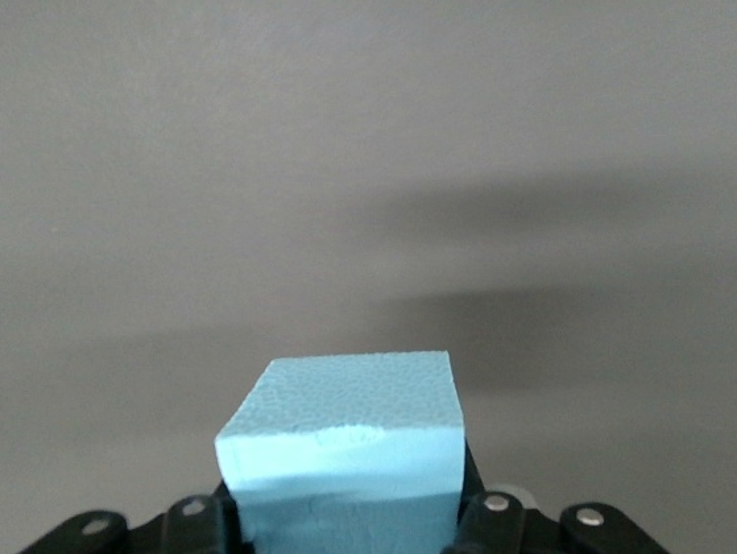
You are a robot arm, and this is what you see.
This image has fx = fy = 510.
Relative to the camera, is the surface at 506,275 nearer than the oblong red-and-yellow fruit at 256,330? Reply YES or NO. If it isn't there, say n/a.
n/a
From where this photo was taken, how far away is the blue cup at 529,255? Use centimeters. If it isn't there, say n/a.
n/a
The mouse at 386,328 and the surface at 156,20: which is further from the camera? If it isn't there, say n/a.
n/a
Range to the block at 340,474? Use centimeters. If it isn't there, say n/a.
12.2
